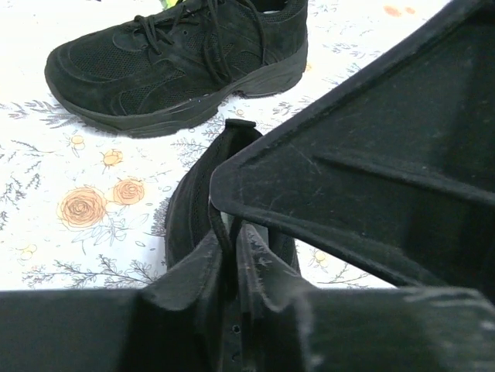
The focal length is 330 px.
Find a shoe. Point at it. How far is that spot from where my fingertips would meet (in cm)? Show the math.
Where the fingertips would meet: at (231, 231), depth ≈ 14.9 cm
Shoe: at (142, 77), depth ≈ 29.0 cm
Forward = object depth - fingertip depth = 29.0 - 14.9 = 14.1 cm
Right of the fingertips ≈ -8.0 cm
Down from the fingertips ≈ -11.7 cm
Total distance = √(forward² + right² + down²) = √(14.1² + (-8.0)² + (-11.7)²) = 20.0 cm
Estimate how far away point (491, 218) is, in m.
0.07
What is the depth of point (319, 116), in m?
0.08
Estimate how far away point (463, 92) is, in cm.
6.7
